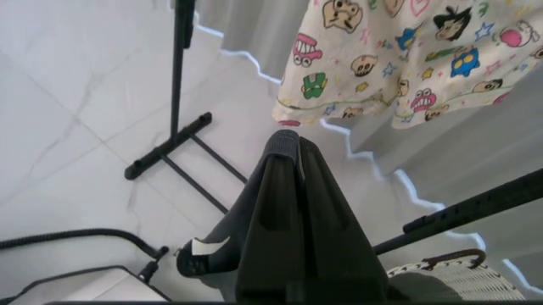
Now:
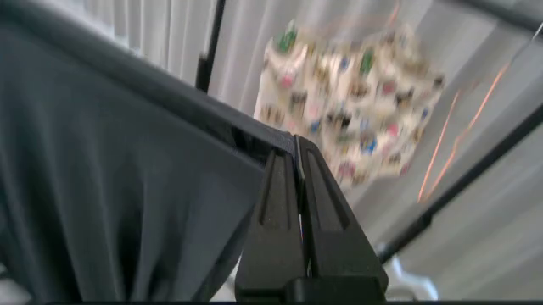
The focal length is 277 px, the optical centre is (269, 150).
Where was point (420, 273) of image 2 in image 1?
[437, 198]
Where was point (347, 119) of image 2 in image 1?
[467, 21]
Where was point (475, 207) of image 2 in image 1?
[526, 133]
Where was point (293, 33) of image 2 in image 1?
out of view
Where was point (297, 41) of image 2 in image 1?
out of view
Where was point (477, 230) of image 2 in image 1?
[519, 157]
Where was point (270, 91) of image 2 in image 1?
out of view
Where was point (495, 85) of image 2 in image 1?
out of view
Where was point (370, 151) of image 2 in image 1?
[465, 73]
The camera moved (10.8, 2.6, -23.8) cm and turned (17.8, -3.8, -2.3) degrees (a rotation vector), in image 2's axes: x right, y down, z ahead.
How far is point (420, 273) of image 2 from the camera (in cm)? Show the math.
In image 1: (437, 198)
Lens distortion: small
Corrected for the turn = (437, 198) rotated by (-17.8, 3.8, 2.3) degrees = (481, 309)
Parallax in x = 481 - 420 = 61 px
Pixels from centre = 481 - 269 = 212 px
Depth = (focal length × move right - pixels from centre × move ahead) / parallax = (277 × 10.8 - 212 × (-23.8)) / 61 = (2991.6 - (-5045.6)) / 61 = 8037.2 / 61 = 131.8 cm
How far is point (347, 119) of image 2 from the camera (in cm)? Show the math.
In image 1: (467, 21)
Lens distortion: small
Corrected for the turn = (467, 21) rotated by (-17.8, 3.8, 2.3) degrees = (481, 119)
Parallax in x = 481 - 347 = 134 px
Pixels from centre = 481 - 269 = 212 px
Depth = (focal length × move right - pixels from centre × move ahead) / parallax = (277 × 10.8 - 212 × (-23.8)) / 134 = (2991.6 - (-5045.6)) / 134 = 8037.2 / 134 = 60.0 cm
